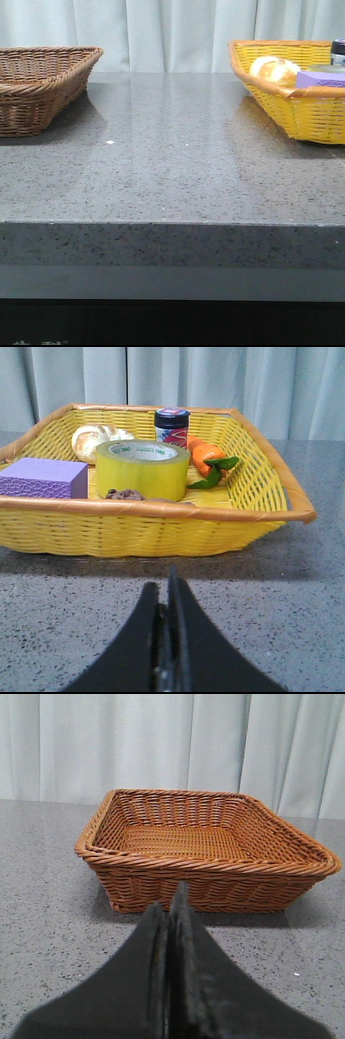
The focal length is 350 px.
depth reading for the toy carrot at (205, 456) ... 46.2 centimetres
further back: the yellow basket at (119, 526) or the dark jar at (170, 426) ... the dark jar
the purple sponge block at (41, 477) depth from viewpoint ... 27.6 centimetres
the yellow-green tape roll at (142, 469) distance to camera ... 36.9 centimetres
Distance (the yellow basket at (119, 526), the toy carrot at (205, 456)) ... 23.7 centimetres
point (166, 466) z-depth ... 37.7 centimetres
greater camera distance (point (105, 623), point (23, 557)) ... point (23, 557)
